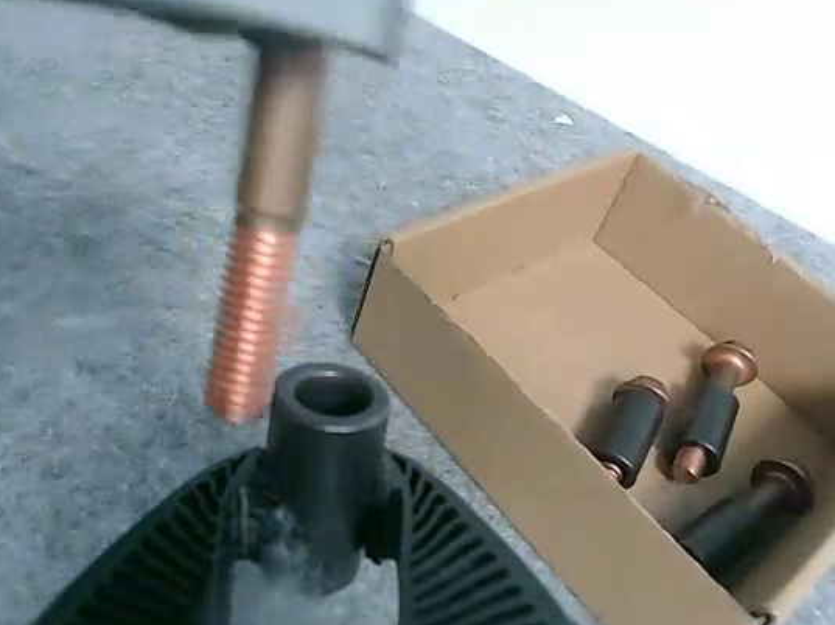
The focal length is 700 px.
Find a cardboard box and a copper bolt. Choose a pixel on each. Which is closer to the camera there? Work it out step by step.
Cardboard box: at (512, 307), depth ≈ 29.5 cm
Copper bolt: at (280, 145), depth ≈ 10.5 cm
Depths: 10.5 < 29.5
Closer: copper bolt
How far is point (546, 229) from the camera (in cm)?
30.2
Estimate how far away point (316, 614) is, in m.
0.193
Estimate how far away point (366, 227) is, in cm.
31.2
